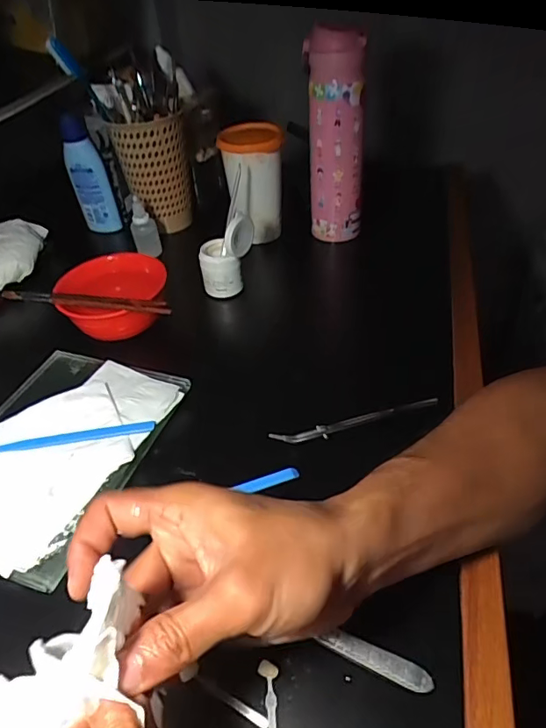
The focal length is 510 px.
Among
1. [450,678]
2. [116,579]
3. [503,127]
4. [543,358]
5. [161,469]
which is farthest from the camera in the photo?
[543,358]

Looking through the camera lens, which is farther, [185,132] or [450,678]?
[185,132]

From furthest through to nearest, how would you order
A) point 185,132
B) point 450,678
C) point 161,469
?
point 185,132, point 161,469, point 450,678

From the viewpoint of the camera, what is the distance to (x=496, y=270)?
1.07m

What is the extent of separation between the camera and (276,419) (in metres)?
0.90

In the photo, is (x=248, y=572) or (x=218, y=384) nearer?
(x=248, y=572)

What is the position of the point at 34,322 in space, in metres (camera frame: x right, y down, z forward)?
(-0.282, -0.049, 0.605)

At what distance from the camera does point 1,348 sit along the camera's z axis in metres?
0.61

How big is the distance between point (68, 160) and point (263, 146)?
253mm

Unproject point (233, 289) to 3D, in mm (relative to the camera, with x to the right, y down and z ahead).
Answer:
(-42, -81, 552)

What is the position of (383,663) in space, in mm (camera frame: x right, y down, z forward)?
(62, 168, 287)

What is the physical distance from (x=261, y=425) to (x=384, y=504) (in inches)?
25.48

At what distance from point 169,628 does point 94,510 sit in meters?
0.07

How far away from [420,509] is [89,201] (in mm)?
577

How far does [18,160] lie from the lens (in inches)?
24.73

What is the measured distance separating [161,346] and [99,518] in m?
0.54

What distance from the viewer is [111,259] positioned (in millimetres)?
531

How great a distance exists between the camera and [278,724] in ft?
0.89

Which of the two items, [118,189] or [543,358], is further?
[543,358]

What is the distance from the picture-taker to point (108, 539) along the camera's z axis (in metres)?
0.25

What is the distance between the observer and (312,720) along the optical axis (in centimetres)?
27.2

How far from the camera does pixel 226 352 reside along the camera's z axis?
791mm

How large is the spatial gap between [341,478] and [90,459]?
192 mm
